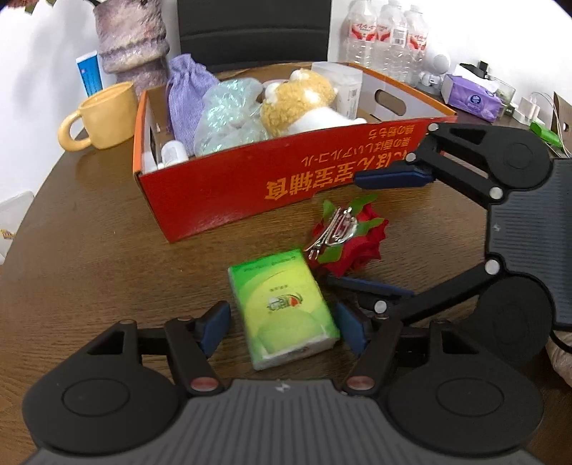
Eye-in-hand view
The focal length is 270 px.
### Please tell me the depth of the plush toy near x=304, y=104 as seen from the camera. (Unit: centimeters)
~22.9 cm

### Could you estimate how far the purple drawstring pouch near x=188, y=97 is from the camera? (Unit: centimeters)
~27.2 cm

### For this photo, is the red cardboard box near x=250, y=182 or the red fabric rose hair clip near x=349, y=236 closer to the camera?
the red fabric rose hair clip

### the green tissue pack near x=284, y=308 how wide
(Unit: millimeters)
~48 mm

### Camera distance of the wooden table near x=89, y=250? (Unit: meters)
~0.198 m

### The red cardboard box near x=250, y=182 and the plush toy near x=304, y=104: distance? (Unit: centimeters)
~10.3 cm

